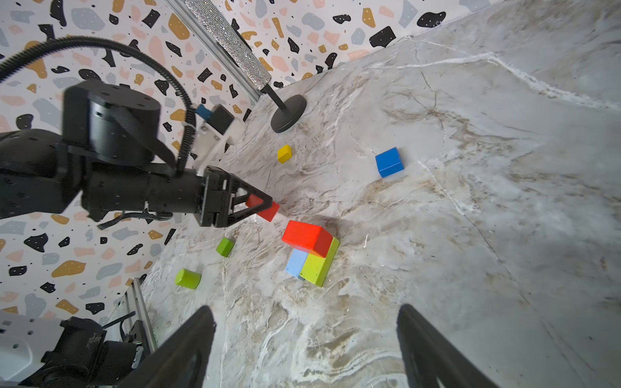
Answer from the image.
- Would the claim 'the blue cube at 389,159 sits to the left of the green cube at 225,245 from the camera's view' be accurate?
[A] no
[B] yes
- [A]
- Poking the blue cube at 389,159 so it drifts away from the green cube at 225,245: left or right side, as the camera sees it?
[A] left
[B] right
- [A]
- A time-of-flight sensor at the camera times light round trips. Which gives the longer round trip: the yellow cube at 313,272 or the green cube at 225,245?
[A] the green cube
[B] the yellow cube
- [A]
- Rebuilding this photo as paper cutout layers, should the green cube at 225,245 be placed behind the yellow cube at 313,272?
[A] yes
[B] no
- [A]
